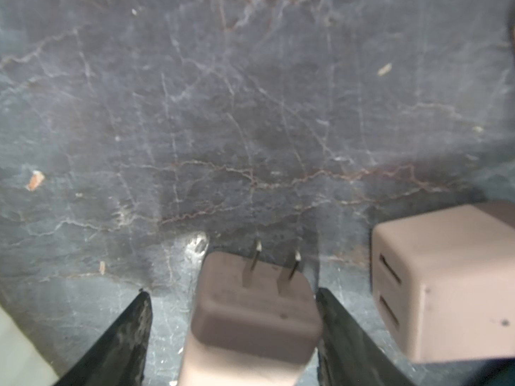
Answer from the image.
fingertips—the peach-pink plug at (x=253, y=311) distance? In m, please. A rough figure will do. 0.03 m
